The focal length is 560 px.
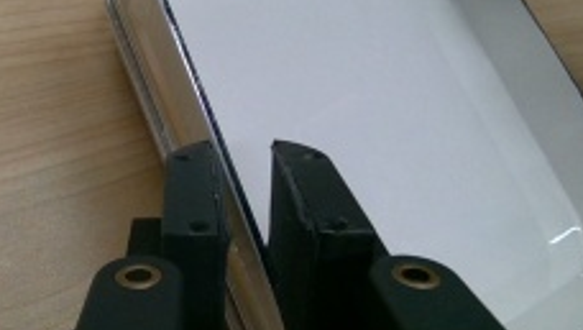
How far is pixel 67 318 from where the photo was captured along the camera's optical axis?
0.391 feet

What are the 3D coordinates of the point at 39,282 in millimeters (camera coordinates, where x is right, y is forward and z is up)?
(-58, 120, -27)

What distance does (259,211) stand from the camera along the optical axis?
136mm

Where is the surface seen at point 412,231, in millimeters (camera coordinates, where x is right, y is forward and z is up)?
(35, 172, -20)

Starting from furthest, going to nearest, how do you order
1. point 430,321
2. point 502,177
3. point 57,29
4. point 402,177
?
point 502,177 → point 402,177 → point 57,29 → point 430,321

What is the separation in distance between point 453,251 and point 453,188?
0.071 feet

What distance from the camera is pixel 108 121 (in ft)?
0.489

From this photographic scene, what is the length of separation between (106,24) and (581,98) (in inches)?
6.50

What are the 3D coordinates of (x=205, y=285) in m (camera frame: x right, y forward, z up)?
(-0.012, 0.076, -0.017)

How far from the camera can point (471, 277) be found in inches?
6.94

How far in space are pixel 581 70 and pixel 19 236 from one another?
26.4cm

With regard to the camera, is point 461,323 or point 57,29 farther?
point 57,29

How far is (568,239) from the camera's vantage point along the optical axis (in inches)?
7.93

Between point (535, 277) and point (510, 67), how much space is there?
78 millimetres

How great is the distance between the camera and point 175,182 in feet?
0.281

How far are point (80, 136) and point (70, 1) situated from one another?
5.0 centimetres

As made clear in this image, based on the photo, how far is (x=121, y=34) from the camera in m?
0.136

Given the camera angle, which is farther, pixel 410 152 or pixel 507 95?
pixel 507 95

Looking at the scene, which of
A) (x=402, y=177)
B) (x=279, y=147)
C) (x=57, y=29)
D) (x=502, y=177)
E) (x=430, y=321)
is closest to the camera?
(x=430, y=321)

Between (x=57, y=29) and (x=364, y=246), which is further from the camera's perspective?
(x=57, y=29)

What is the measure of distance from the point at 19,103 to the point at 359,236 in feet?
0.344

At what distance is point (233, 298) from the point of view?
4.39 inches

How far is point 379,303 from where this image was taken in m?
0.071
